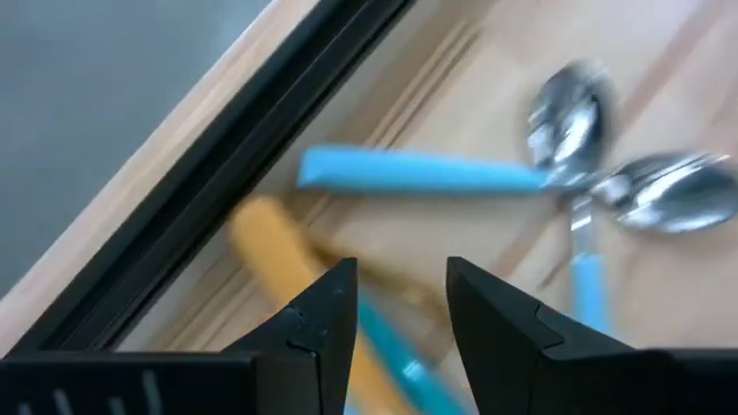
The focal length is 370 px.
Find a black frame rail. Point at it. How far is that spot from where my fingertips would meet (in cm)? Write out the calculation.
Where the fingertips would meet: pixel (406, 275), depth ≈ 11.0 cm
Black frame rail: pixel (231, 173), depth ≈ 12.5 cm
Forward = object depth - fingertip depth = 12.5 - 11.0 = 1.5 cm
Right of the fingertips ≈ -5.7 cm
Down from the fingertips ≈ -3.1 cm
Distance = √(forward² + right² + down²) = √(1.5² + (-5.7)² + (-3.1)²) = 6.7 cm
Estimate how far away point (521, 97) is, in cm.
14.3
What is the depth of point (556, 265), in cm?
13.6
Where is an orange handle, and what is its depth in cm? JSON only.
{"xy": [275, 241], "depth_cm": 12.7}
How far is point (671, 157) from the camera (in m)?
0.136
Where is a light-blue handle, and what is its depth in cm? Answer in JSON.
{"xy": [397, 353], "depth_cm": 12.9}
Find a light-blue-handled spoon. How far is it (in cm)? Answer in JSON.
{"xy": [427, 173], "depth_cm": 13.2}
